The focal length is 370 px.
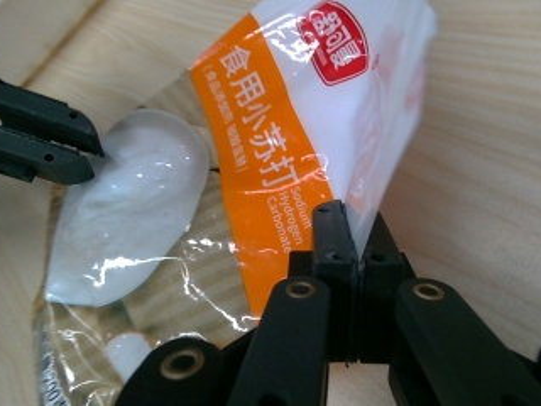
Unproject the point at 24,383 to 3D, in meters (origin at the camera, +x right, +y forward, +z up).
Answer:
(-0.110, 0.177, -0.081)

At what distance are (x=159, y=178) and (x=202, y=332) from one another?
72mm

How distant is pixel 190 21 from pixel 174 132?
14.0 cm

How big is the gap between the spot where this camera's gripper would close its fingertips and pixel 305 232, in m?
0.018

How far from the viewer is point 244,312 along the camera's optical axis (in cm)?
9.5

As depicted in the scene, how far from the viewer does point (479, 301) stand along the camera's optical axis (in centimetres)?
10.1

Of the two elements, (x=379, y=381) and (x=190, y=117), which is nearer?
(x=379, y=381)

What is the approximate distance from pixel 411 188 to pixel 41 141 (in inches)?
5.77

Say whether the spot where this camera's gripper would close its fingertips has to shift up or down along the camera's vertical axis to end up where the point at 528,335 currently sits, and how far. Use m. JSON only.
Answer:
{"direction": "down", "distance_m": 0.029}

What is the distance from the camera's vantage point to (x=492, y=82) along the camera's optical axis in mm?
128

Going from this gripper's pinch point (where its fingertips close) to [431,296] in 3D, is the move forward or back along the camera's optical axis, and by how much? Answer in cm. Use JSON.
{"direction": "back", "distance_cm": 4.6}

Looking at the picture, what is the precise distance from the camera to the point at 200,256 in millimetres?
109

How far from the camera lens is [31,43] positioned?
326 millimetres

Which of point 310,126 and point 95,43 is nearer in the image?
point 310,126

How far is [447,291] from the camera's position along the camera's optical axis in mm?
66

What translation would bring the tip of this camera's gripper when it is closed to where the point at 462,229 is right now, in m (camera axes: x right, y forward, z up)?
(0.042, 0.001, -0.002)

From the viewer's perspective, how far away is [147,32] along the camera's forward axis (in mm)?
280

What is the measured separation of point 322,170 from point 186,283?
5.0cm

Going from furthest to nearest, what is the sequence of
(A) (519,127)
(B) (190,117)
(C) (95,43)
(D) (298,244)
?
(C) (95,43)
(B) (190,117)
(A) (519,127)
(D) (298,244)

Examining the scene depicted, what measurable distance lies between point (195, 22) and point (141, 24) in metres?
0.064

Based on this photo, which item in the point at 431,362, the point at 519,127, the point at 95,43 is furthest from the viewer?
the point at 95,43

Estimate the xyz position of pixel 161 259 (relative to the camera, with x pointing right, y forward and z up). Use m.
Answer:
(-0.033, 0.116, -0.017)

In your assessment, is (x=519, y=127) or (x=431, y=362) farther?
(x=519, y=127)

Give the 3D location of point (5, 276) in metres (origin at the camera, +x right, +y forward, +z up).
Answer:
(-0.150, 0.223, -0.042)

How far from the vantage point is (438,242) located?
114 millimetres

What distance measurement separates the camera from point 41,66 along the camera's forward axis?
341 millimetres
